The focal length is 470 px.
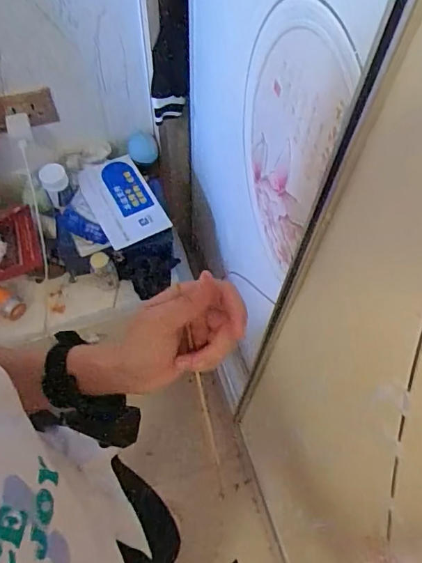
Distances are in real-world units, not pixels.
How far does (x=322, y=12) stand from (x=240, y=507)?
1205 millimetres

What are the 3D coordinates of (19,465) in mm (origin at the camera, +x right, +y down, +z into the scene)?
(-119, 115, 292)

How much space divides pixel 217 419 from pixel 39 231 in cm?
69.1

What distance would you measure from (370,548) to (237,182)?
701 mm

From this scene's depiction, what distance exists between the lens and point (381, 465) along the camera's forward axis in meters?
0.413

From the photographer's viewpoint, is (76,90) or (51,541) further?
(76,90)

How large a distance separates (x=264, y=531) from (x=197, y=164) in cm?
96.6

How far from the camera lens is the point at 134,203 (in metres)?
1.012

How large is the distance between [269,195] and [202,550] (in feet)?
3.339

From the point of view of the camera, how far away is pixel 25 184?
1.013 m

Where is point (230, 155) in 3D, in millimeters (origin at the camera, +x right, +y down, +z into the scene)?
(42, -262, 971)

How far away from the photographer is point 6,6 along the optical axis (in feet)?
2.570

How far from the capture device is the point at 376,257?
336 mm

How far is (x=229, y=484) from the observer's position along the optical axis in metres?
1.285

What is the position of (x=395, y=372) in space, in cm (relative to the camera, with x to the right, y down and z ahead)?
(14.0, 6.9, 35.3)

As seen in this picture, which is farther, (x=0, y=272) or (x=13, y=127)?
(x=0, y=272)

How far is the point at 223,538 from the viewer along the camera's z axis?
1248 millimetres

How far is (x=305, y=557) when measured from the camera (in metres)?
0.831

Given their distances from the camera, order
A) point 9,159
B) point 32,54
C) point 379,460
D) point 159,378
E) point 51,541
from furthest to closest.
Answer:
point 9,159 > point 32,54 > point 379,460 > point 159,378 > point 51,541

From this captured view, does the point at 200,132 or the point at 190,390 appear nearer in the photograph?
the point at 200,132

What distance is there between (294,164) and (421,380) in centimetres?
33.2

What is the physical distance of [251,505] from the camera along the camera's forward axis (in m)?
1.263

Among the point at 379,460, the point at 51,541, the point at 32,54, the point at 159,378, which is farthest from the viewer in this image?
the point at 32,54
